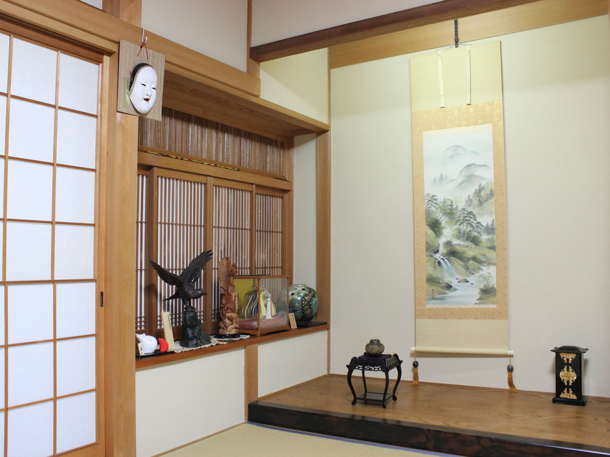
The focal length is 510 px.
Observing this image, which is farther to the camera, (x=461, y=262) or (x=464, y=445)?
(x=461, y=262)

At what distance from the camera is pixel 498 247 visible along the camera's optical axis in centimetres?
446

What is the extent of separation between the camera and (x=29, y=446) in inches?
104

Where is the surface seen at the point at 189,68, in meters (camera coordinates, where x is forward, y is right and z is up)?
(3.56, -0.80, 1.12)

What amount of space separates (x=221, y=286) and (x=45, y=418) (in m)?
1.74

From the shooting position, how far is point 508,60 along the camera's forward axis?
4520 millimetres

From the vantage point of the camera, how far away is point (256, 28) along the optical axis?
4180mm

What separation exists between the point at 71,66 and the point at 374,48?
3.13 m

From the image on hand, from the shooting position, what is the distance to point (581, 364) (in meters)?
3.94

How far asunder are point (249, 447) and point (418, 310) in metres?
2.07

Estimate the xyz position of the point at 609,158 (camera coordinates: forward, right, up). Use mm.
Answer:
(4117, 2456, 563)

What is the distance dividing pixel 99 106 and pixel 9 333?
4.50 feet

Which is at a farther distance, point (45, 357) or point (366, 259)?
point (366, 259)

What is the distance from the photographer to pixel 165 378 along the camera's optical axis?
333 centimetres

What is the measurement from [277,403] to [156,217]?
1722 millimetres

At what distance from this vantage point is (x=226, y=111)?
4.41 metres

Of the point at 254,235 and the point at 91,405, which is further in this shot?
the point at 254,235

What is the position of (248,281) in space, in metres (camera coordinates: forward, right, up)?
(4.28, -0.47, -0.45)

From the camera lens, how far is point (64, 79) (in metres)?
2.86

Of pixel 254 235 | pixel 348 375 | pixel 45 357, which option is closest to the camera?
pixel 45 357

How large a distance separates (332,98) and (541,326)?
2.98 m

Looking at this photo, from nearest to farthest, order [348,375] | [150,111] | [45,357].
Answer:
[45,357], [150,111], [348,375]

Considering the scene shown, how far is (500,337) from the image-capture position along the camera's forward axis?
441cm
